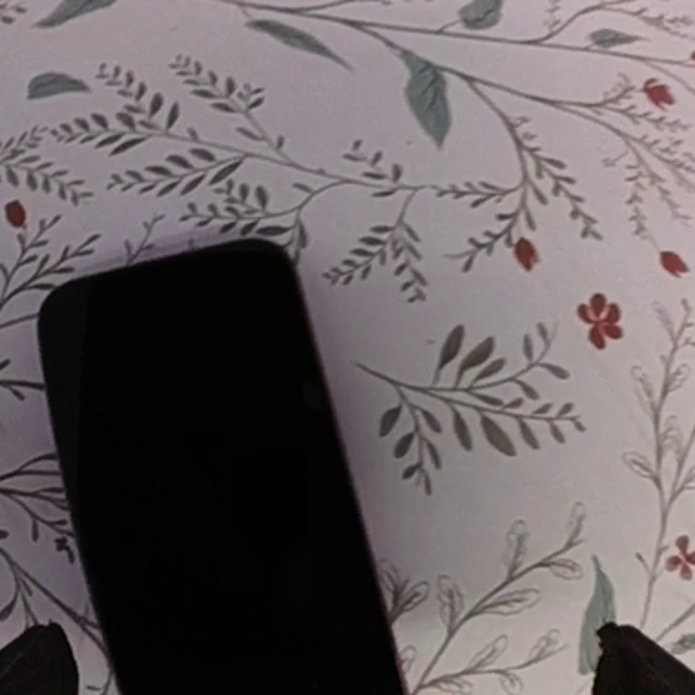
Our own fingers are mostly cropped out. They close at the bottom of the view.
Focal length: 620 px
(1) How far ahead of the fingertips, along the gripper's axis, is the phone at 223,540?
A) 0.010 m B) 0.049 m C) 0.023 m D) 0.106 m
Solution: B
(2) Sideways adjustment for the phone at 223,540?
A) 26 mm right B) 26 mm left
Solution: B
